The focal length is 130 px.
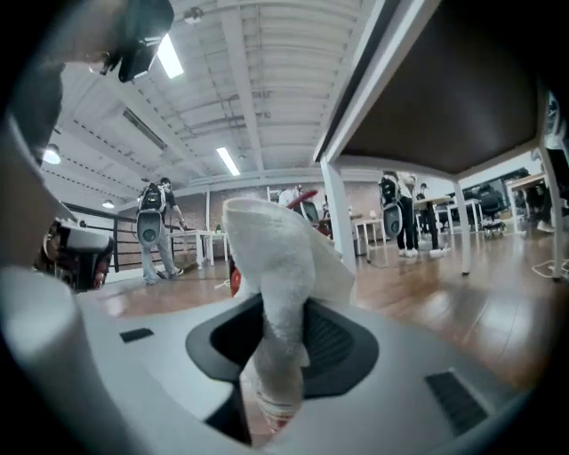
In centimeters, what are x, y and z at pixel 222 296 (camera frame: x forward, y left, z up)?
(104.2, 54.2, -62.4)

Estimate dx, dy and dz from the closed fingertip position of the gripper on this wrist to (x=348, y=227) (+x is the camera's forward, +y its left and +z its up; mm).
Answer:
(301, -213, 49)

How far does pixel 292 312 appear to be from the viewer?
87 millimetres

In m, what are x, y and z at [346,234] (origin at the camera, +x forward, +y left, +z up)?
(0.404, -0.198, -0.027)

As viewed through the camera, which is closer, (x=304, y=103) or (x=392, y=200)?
(x=392, y=200)

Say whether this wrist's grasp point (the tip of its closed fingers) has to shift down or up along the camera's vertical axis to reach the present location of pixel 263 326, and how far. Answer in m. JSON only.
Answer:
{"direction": "down", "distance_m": 0.027}

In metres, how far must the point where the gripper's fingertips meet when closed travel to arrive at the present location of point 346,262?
0.356

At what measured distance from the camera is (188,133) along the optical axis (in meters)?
2.384

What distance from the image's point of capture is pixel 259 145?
2.900m

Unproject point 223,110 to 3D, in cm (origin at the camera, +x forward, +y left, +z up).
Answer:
(205.5, 121.2, 231.1)

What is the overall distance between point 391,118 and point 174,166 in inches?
197.34

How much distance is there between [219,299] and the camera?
0.981 metres

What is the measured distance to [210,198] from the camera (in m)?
4.419

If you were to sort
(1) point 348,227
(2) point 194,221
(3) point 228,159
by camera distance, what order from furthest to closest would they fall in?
(2) point 194,221 > (3) point 228,159 > (1) point 348,227

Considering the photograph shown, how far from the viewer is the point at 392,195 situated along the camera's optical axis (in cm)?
156.8

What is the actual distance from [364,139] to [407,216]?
1.823 meters

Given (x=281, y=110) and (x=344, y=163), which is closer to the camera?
(x=344, y=163)

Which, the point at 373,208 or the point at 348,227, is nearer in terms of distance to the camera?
the point at 348,227

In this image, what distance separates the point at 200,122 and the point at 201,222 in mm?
3200

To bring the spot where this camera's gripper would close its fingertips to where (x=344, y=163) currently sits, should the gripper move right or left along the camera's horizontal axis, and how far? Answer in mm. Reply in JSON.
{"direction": "right", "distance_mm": 235}

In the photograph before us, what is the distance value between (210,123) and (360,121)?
336.4 cm

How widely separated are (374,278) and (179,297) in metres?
1.800

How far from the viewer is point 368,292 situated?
809mm

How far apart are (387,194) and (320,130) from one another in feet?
7.366

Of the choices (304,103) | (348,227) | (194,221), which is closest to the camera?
(348,227)

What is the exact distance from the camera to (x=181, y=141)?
2.539m

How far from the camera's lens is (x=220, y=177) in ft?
13.288
